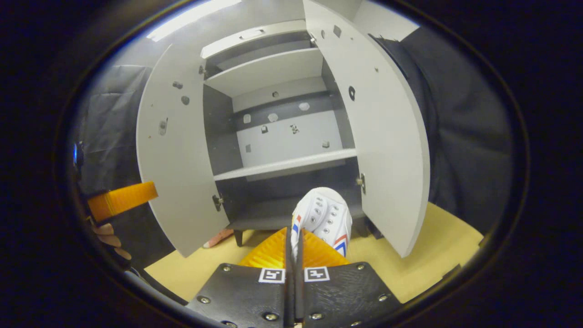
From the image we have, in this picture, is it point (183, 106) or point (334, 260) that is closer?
point (334, 260)

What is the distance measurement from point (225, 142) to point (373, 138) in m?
0.558

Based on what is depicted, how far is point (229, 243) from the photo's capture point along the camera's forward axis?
1.650 ft

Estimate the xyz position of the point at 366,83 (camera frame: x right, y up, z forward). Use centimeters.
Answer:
(13.0, 16.8, 19.1)

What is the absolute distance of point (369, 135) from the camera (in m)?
0.266

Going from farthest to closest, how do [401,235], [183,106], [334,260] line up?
[183,106], [401,235], [334,260]

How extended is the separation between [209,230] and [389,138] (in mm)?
508

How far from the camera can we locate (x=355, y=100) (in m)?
0.277

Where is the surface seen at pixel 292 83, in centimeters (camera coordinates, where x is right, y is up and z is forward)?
(0.1, 47.6, 62.0)

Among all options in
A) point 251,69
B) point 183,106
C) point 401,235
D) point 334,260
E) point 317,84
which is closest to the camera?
point 334,260

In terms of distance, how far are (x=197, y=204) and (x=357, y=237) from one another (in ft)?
1.738

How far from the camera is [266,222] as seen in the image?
17.39 inches

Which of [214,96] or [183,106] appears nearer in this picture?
[183,106]

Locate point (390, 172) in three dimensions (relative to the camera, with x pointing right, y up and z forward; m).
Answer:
(0.166, -0.009, 0.206)

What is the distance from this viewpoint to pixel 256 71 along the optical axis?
0.465m

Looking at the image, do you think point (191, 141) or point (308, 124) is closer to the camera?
point (191, 141)

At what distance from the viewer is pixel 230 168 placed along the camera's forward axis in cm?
59.7

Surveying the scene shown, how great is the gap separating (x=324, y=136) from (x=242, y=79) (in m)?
0.487

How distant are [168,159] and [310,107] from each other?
24.55 inches

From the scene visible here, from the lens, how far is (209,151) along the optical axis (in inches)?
17.94

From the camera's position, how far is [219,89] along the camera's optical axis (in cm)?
52.8

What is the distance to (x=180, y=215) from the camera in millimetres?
264

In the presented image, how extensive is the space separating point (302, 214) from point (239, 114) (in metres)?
0.689
